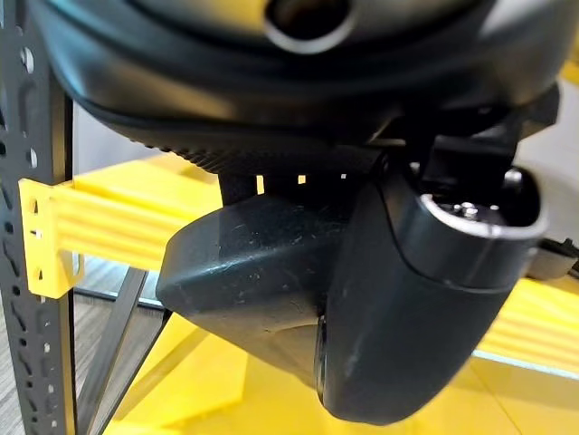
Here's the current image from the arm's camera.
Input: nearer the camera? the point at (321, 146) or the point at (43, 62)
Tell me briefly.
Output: The nearer one is the point at (321, 146).
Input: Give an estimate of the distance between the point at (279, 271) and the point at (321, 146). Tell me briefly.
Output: Around 3.8 cm.
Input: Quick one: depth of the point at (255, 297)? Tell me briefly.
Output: I'd estimate 8.3 cm.
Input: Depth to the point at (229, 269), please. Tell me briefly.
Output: It's about 8.1 cm away.
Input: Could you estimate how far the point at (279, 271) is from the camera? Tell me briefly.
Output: Close to 8.0 cm.
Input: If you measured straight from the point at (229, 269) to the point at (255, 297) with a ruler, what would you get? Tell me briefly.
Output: 1.2 cm
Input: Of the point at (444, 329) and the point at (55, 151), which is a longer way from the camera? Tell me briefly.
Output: the point at (55, 151)
